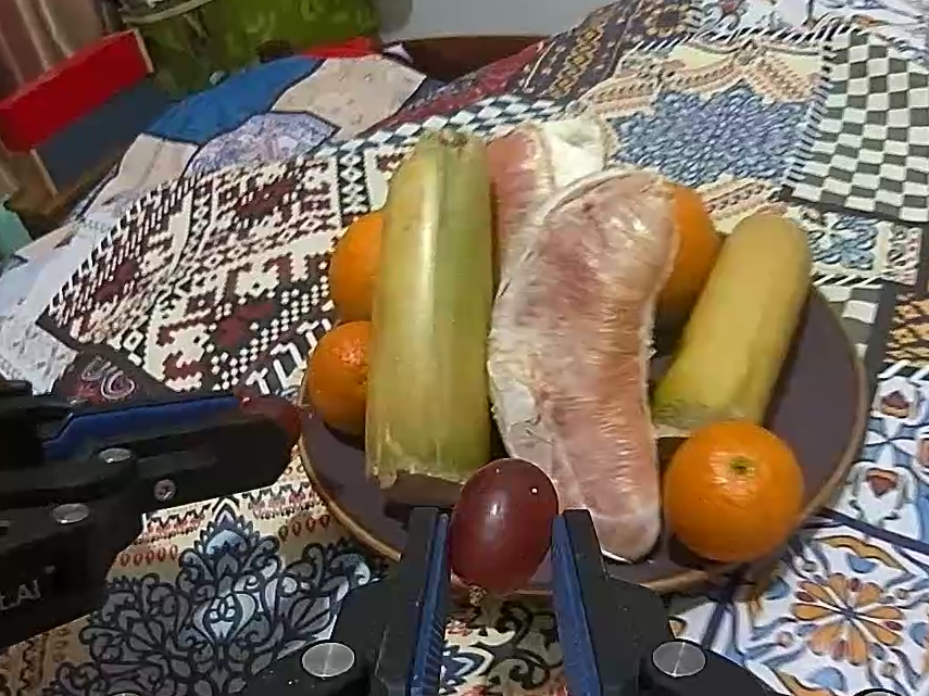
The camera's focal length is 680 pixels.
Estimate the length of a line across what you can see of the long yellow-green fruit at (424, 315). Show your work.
Real size ≈ 3.4 cm
Edge pixels: (372, 315), (488, 317)
Size in the image = √((488 − 372)² + (317 − 315)²) = 116 px
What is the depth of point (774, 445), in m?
0.15
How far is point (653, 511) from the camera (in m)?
0.16
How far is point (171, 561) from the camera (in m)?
0.20
